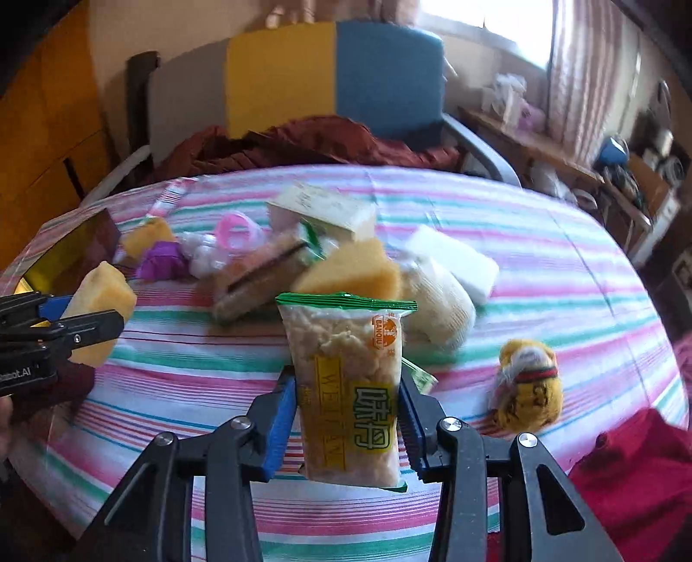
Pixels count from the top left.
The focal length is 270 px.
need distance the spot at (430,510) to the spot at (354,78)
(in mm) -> 1001 mm
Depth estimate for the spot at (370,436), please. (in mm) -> 101 mm
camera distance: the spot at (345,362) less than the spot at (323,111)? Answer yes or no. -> yes
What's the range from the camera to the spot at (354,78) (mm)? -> 633 mm
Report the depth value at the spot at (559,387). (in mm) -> 132 mm
